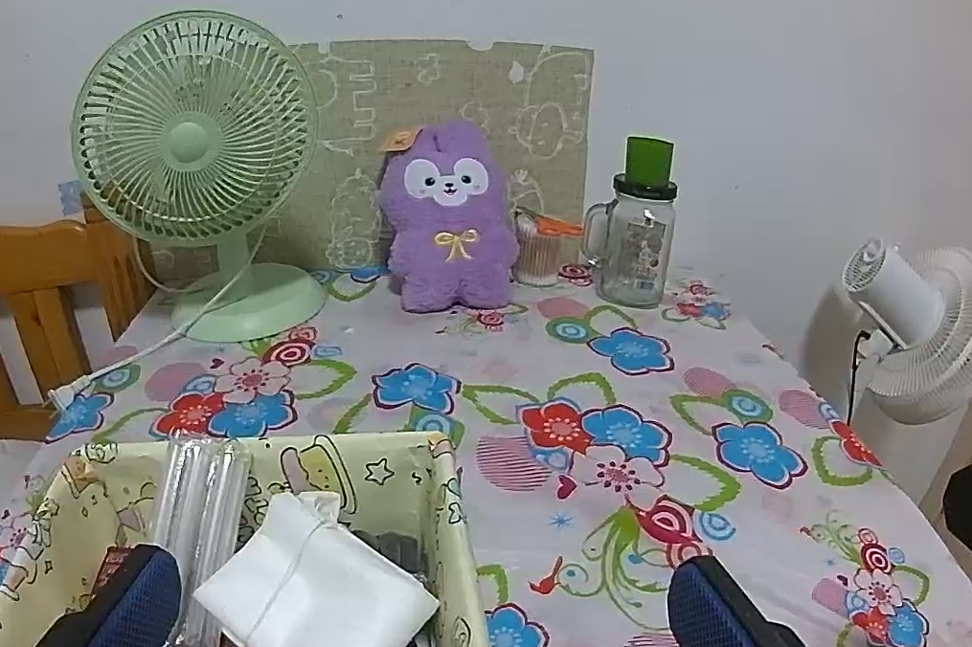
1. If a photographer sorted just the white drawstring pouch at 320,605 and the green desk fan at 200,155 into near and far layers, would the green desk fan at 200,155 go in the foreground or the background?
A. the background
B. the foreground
A
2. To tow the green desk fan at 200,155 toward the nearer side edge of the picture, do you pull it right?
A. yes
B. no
B
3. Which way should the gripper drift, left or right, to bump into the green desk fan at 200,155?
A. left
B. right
A
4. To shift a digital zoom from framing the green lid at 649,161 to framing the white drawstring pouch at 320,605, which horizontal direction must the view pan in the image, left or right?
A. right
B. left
B
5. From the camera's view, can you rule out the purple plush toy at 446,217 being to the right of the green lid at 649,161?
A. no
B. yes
B
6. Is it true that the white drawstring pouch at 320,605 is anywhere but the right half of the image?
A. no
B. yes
B
